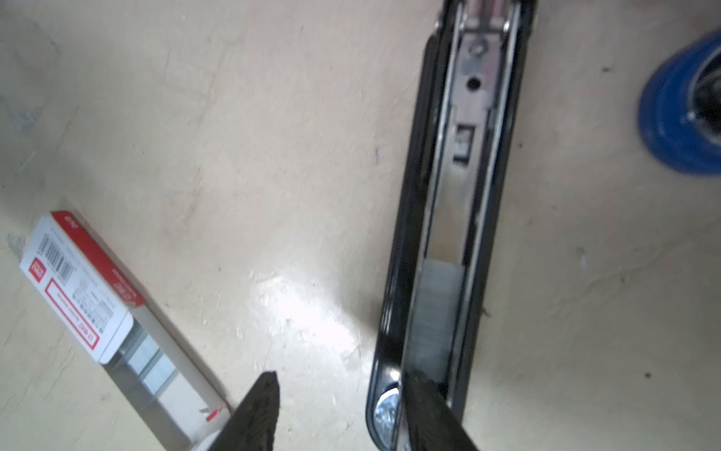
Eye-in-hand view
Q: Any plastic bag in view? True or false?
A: False.
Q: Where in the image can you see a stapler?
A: (475, 143)
